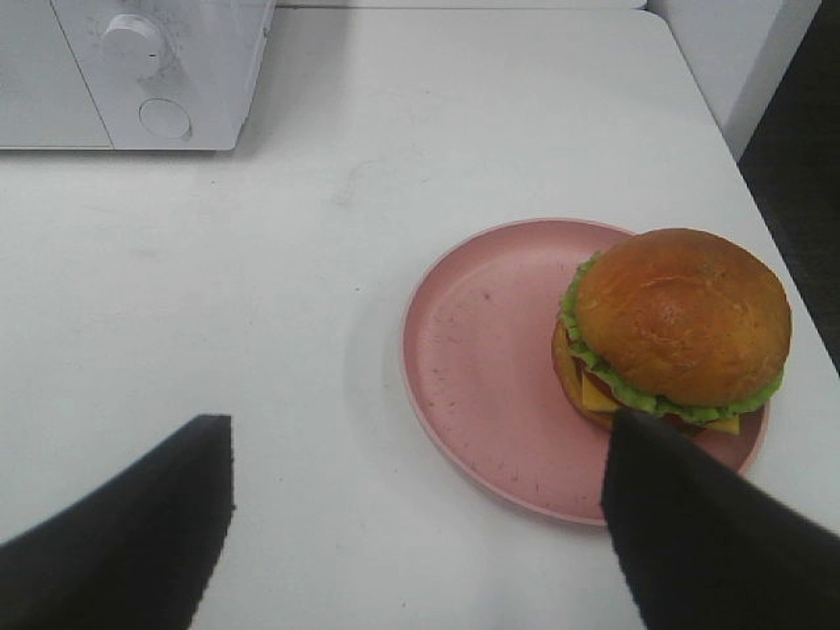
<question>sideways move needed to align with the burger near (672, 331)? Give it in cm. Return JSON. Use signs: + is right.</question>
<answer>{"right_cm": 12.1}</answer>
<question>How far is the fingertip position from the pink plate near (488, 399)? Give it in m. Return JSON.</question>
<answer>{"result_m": 0.272}</answer>
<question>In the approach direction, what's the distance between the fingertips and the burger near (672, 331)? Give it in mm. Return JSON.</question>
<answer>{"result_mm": 176}</answer>
